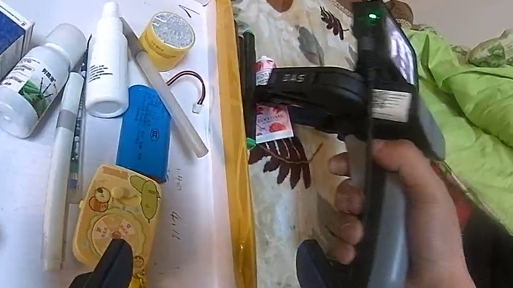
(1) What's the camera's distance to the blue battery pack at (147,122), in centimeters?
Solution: 20.2 cm.
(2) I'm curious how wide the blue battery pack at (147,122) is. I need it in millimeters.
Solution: I'd put it at 33 mm.
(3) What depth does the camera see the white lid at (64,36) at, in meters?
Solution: Approximately 0.175 m.
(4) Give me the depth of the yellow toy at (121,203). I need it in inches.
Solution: 6.8 in or so.
